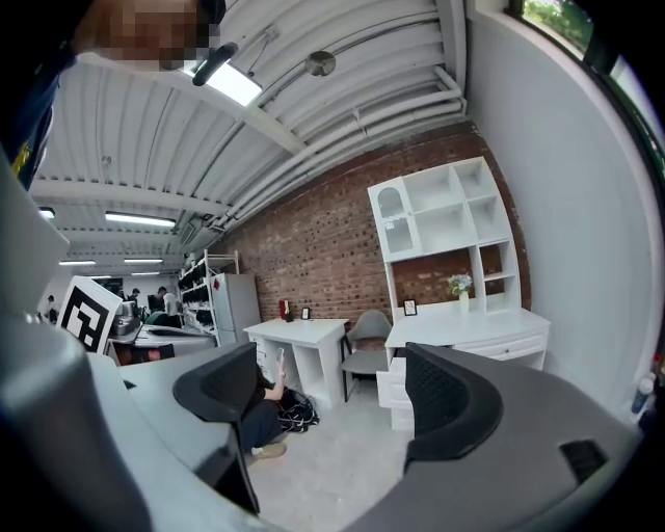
Measured from the camera, the drawer located at (394, 388) is 0.6 m away.
As far as I can tell, the spot at pixel (371, 328) is 1.5 m from the camera.
As far as I can tell, the spot at pixel (229, 285) is 2.0 m from the camera.
The real-world distance between the drawer located at (394, 388) and the spot at pixel (442, 372) is approximately 0.8 m.
The range from the camera to the spot at pixel (274, 317) is 2.2 m.
